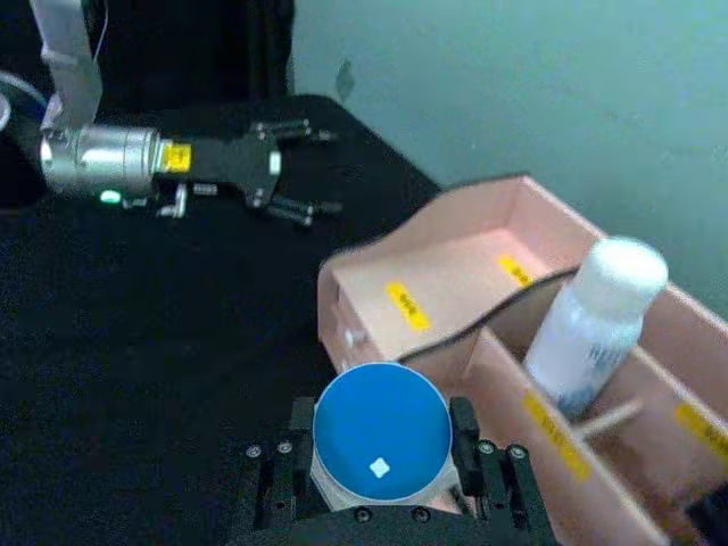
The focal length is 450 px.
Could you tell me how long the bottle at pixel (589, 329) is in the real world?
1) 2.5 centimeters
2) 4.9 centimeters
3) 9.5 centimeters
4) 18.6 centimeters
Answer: 3
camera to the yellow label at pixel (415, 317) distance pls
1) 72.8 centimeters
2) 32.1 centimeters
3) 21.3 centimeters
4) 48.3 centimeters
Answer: 2
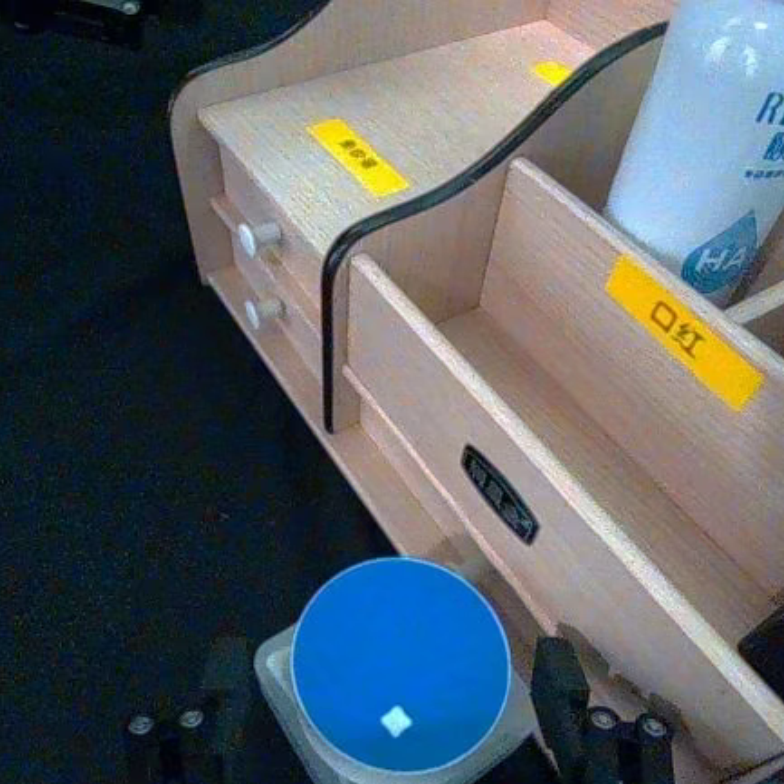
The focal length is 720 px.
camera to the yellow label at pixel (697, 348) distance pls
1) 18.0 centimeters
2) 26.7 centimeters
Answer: 1
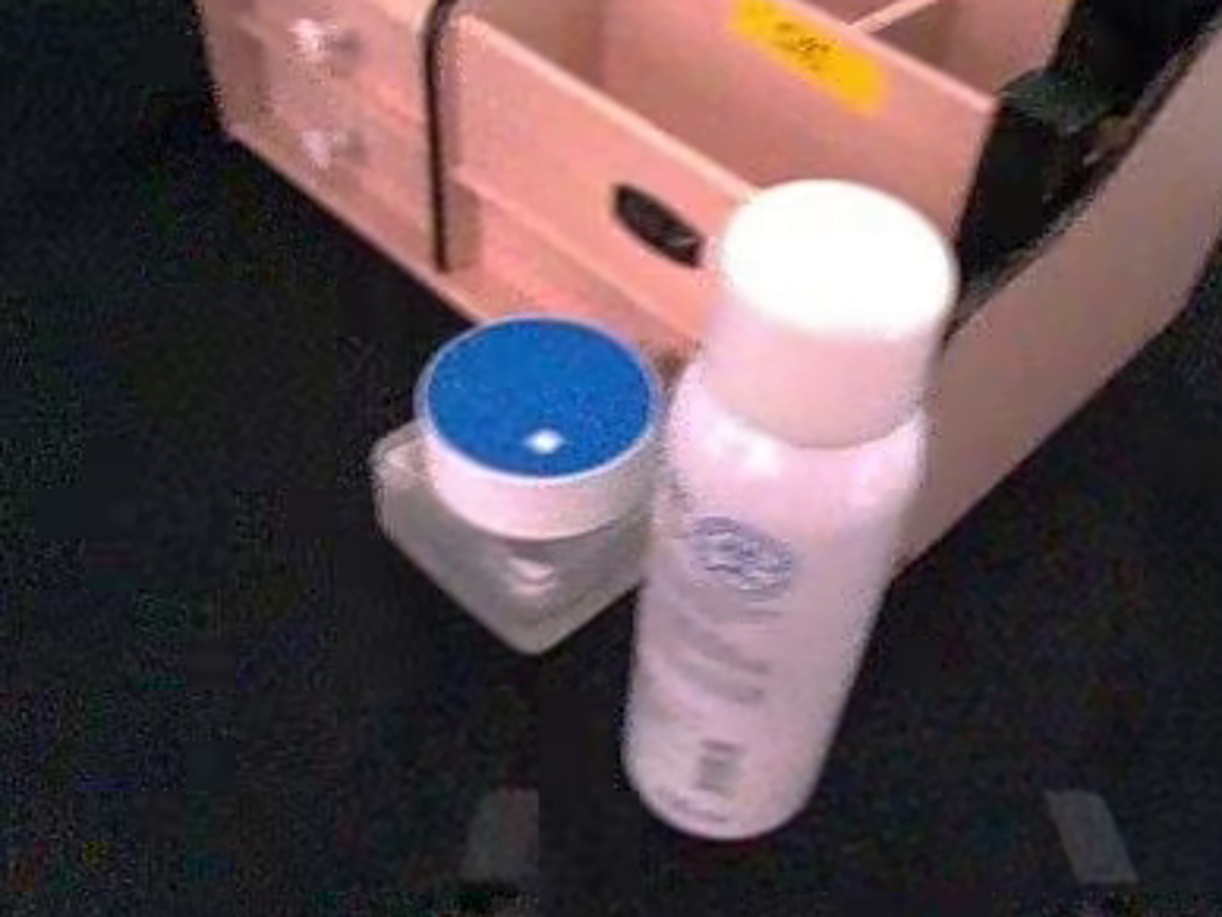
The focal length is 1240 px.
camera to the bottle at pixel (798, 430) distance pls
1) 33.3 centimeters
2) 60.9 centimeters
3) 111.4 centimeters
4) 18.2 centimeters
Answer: 4
